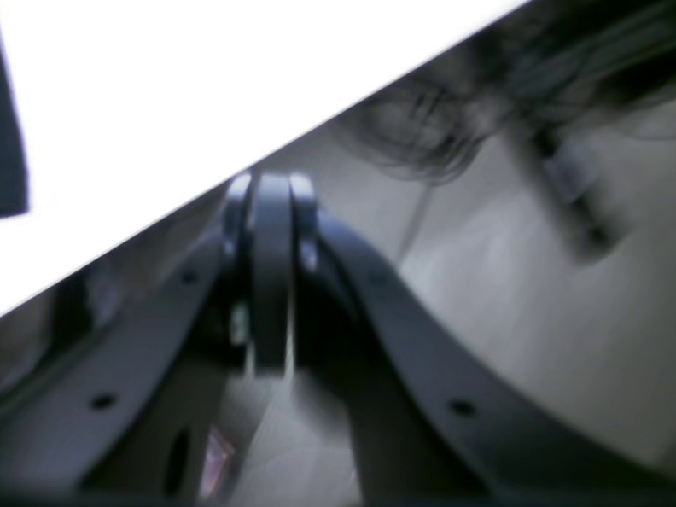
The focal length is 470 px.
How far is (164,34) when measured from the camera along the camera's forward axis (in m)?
0.163

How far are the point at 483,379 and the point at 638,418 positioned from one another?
4.172 feet

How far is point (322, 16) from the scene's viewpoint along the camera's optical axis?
17.9 centimetres

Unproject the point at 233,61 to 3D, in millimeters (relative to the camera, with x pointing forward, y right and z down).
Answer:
(170, -40, -72)

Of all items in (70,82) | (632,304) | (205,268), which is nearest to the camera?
(205,268)

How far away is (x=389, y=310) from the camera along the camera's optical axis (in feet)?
0.247

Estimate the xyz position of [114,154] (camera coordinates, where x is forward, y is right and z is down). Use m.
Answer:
(0.166, -0.084, -0.037)

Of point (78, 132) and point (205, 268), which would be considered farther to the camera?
point (78, 132)

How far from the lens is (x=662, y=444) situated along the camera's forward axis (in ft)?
3.731

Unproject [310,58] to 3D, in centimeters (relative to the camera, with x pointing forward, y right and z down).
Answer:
(18.0, -1.1, -7.6)

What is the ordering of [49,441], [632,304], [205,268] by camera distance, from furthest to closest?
[632,304], [205,268], [49,441]

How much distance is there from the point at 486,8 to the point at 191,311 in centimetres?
18.5

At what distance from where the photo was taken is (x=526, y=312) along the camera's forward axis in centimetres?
101.3

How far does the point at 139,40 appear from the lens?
16.3cm

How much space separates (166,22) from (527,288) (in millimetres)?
963

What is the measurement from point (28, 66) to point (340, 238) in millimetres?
143

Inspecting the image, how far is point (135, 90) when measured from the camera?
0.165 meters

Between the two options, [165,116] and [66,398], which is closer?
[66,398]

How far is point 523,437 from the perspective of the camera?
0.056 meters

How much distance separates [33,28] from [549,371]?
109.4 centimetres

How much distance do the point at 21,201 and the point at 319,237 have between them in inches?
5.20

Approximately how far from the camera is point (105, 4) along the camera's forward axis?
157 millimetres

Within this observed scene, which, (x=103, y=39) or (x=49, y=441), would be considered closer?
(x=49, y=441)
